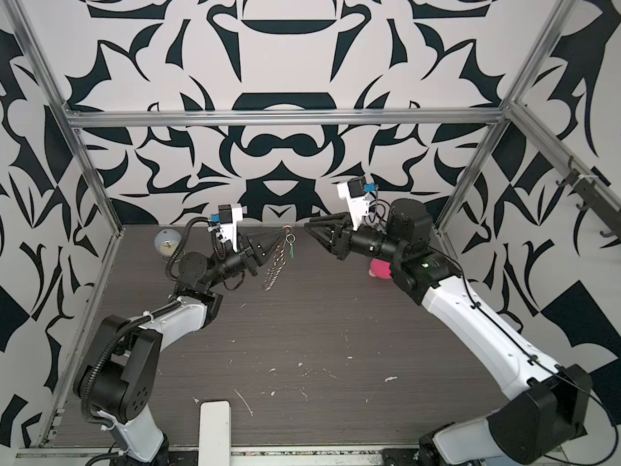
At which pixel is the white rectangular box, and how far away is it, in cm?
(214, 415), 78.2 cm
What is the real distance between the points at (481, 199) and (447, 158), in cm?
16.6
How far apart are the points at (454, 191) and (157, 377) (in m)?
1.12
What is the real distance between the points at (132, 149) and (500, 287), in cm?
115.9
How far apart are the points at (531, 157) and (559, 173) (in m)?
0.13
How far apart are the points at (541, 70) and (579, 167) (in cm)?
29.5
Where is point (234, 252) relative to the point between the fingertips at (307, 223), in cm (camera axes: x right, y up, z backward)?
-15.0, -6.1, 0.4
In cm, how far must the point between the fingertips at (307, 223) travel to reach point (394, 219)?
18.7
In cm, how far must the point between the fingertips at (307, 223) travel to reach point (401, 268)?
21.3
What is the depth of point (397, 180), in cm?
114.9
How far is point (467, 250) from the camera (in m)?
1.15
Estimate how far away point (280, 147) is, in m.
1.05
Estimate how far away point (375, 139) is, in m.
1.04
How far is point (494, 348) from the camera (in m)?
0.46
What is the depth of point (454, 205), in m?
1.19
